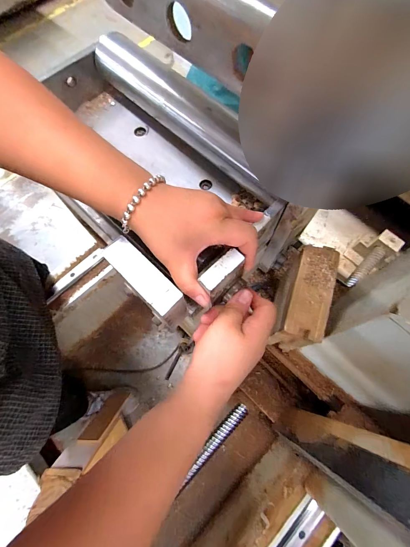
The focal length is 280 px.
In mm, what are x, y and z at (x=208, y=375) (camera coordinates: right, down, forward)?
(3, 91, 251)

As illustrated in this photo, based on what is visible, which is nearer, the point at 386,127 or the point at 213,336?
the point at 213,336

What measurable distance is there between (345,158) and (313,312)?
812 mm

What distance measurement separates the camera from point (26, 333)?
566mm

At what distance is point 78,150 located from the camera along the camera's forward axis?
25.0 centimetres

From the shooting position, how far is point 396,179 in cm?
89.9

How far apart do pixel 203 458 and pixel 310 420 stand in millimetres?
366

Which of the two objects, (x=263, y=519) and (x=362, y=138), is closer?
(x=263, y=519)

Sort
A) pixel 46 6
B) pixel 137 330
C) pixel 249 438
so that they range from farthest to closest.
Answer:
pixel 46 6
pixel 137 330
pixel 249 438

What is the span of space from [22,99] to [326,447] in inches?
19.96

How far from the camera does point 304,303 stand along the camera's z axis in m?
0.342

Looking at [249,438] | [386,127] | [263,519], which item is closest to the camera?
[263,519]

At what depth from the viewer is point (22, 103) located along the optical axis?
235 millimetres

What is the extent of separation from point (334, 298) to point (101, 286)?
0.643 metres

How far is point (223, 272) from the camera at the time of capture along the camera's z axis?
0.873 feet

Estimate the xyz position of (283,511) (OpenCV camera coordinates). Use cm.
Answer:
(17.3, 52.7, 62.3)

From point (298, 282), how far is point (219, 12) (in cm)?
27.5

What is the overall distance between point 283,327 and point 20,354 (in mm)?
486

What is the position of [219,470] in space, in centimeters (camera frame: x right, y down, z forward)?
(5.3, 71.9, 102.7)

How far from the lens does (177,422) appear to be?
0.776 feet

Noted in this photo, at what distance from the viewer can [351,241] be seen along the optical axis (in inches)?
40.33

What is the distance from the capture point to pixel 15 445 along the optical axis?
0.515 metres

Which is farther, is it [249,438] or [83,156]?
[249,438]
